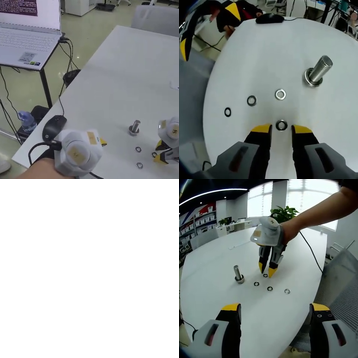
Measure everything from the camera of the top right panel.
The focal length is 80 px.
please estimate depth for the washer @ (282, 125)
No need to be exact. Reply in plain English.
Measured from the camera, the washer @ (282, 125) is 122 mm away.

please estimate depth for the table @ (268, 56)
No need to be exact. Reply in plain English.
Measured from the camera, the table @ (268, 56) is 162 mm away.

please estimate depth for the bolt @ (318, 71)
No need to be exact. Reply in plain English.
Measured from the camera, the bolt @ (318, 71) is 99 mm away.

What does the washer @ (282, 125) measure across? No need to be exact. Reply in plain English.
The span of the washer @ (282, 125) from edge to edge is 20 mm.

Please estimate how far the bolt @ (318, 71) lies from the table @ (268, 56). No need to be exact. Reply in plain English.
In the real scene, the bolt @ (318, 71) and the table @ (268, 56) are separated by 112 mm, point to point.

